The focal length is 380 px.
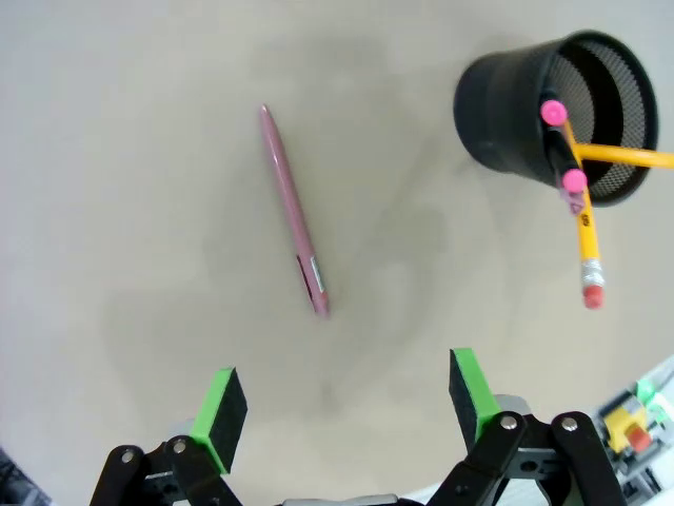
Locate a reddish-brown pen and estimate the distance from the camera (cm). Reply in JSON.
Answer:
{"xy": [292, 211], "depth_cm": 23.6}

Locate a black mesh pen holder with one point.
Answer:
(508,111)

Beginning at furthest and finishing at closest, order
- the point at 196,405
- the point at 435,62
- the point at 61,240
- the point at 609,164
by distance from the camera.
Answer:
the point at 196,405 > the point at 61,240 > the point at 435,62 > the point at 609,164

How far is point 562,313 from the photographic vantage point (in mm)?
285

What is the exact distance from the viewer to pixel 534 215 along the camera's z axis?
0.254m

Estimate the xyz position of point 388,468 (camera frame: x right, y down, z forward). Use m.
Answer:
(0.048, 0.202, 0.330)

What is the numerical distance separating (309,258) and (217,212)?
67 millimetres

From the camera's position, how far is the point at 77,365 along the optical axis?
0.271 meters

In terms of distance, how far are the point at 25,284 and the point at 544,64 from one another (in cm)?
37.9

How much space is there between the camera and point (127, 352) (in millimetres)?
269

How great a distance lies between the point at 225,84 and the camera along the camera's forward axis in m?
0.211

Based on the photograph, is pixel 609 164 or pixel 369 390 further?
pixel 369 390

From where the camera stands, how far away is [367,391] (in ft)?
0.966

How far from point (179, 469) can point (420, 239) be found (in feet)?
0.681

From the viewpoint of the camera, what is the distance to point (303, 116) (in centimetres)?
22.2

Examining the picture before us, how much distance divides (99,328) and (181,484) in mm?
237

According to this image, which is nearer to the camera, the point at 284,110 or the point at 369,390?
the point at 284,110

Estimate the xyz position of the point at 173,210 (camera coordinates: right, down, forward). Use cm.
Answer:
(-10.9, -3.2, 23.5)

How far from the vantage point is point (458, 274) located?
0.869 ft
